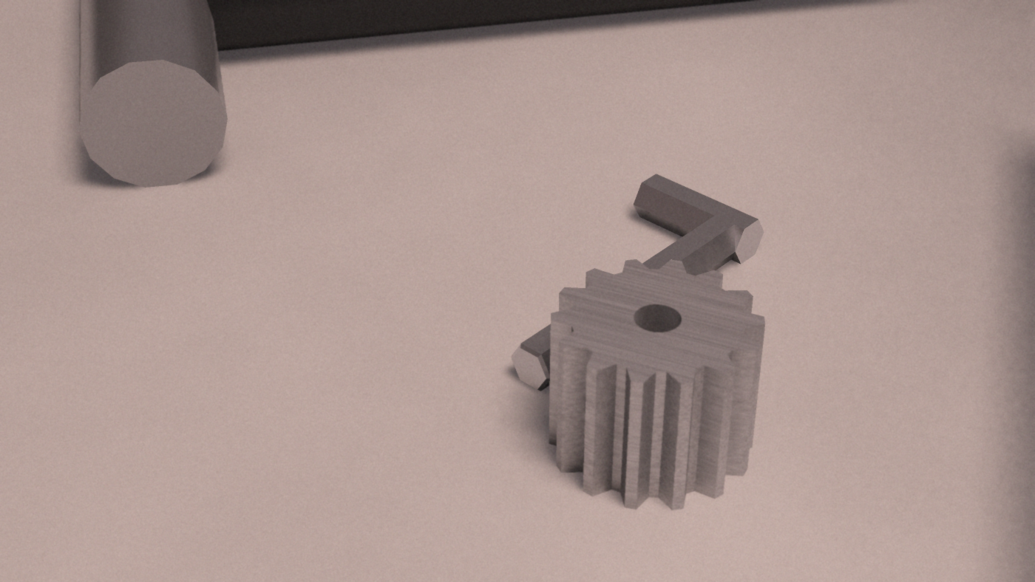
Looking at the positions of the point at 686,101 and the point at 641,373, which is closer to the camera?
the point at 641,373

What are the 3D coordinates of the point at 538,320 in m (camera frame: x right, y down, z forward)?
(0.004, 0.005, 0.281)

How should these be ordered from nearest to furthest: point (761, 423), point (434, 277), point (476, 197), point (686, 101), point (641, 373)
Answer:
point (641, 373) < point (761, 423) < point (434, 277) < point (476, 197) < point (686, 101)

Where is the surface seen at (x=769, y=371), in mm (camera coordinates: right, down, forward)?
(41, 13, 269)

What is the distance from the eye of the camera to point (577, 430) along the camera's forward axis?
0.802 ft

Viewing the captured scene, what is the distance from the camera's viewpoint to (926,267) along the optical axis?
0.294 meters

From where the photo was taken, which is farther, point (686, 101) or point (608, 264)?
point (686, 101)

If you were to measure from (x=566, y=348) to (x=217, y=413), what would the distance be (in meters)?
0.060

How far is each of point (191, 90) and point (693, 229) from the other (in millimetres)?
95

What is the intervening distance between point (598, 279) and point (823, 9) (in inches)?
6.09

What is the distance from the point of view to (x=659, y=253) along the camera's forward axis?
0.284 metres

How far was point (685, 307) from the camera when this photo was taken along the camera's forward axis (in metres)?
0.244

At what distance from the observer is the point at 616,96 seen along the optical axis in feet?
1.132

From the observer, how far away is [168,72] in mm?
303

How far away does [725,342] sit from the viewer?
0.237 m

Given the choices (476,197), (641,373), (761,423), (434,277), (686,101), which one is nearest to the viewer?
(641,373)

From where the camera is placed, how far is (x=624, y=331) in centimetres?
23.9

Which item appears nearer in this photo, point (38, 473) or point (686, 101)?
point (38, 473)

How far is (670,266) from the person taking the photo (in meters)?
0.252

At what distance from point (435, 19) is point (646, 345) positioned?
5.59 inches

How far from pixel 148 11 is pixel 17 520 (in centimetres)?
11.6

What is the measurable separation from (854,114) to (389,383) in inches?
4.94

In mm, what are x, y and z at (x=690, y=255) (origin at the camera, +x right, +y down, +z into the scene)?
(29, -6, 284)
